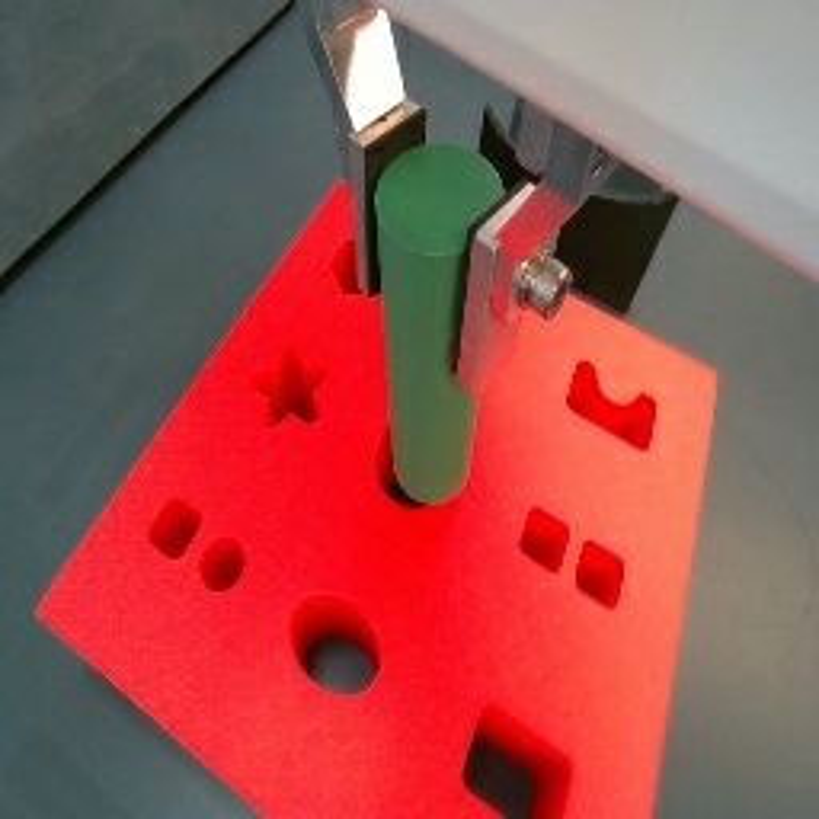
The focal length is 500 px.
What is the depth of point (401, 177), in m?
0.129
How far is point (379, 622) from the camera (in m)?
0.195
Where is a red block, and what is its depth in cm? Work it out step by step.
Location: (532, 619)
Opposite edges: (165, 429), (669, 681)
Apparent size = √((669 − 165)² + (681 − 429)²) = 563 px
Real size ≈ 22.5 cm
Depth = focal length × real size ÷ apparent size = 500 × 22.5 ÷ 563 = 20.0 cm
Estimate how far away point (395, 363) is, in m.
0.152
